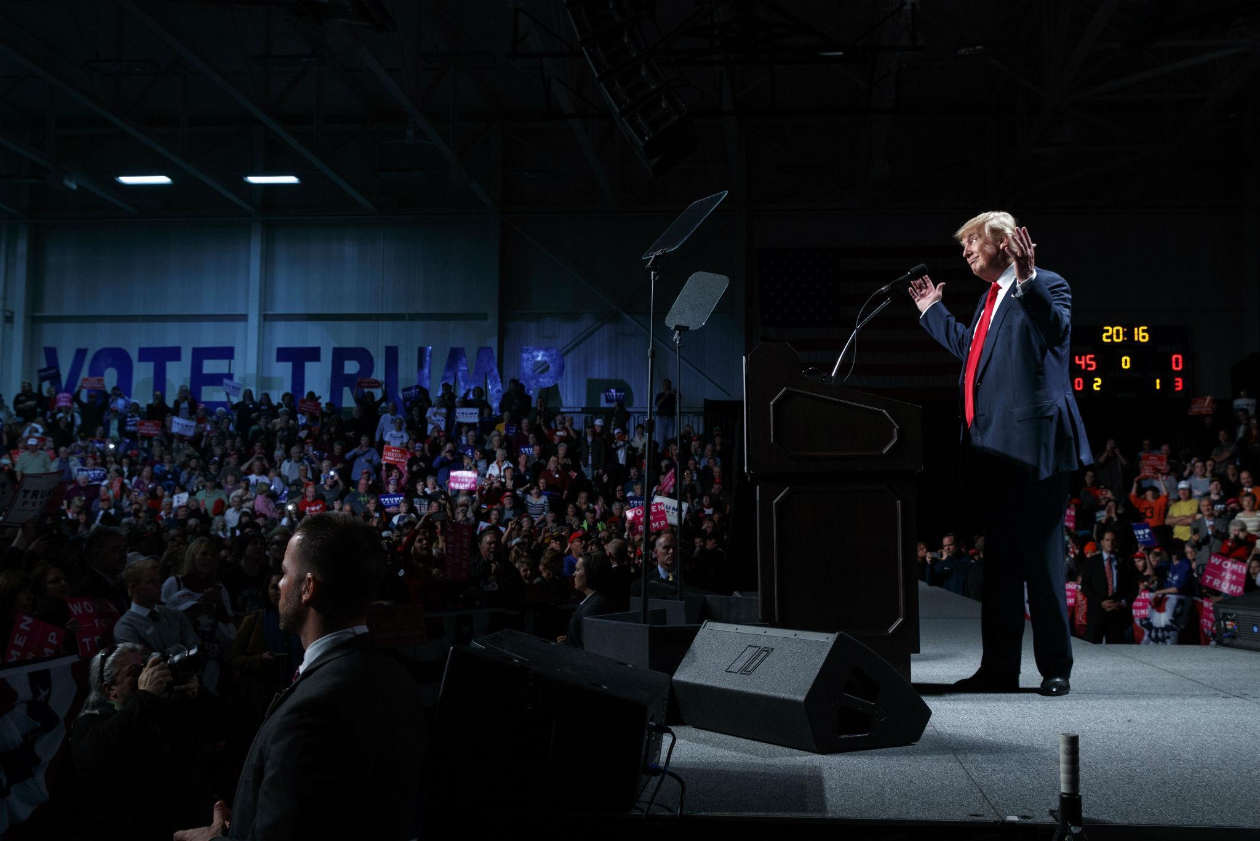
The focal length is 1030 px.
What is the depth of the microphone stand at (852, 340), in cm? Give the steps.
Opposite edges: (888, 295), (830, 380)
True span across the view ≈ 33.8 cm
Apparent span = √((888 − 830)² + (380 − 295)²) = 103 px
Distance = focal length × true span ÷ apparent span = 1030 × 33.8 ÷ 103 = 338.0 cm
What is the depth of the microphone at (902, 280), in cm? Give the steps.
Opposite edges: (879, 294), (925, 264)
True span across the view ≈ 18.5 cm
Apparent span = √((925 − 879)² + (294 − 264)²) = 55 px
Distance = focal length × true span ÷ apparent span = 1030 × 18.5 ÷ 55 = 346.5 cm
